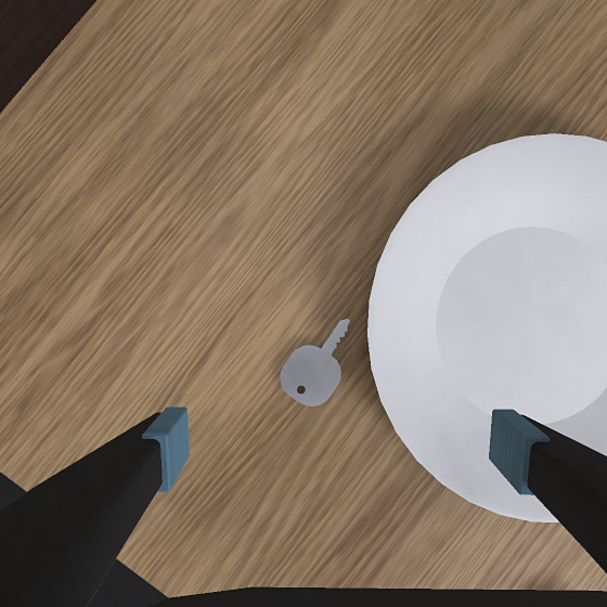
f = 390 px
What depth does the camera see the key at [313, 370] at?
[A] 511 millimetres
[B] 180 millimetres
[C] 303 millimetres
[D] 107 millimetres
B
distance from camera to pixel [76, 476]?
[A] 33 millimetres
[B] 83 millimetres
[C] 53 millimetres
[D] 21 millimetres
B
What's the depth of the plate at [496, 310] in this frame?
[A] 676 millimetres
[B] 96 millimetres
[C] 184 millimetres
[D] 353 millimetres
C
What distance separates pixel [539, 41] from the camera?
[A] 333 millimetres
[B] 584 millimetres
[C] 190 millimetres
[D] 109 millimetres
C
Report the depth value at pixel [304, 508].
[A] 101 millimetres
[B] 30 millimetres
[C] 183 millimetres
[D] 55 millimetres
C
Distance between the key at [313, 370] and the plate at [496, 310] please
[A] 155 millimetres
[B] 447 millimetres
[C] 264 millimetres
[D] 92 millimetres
D
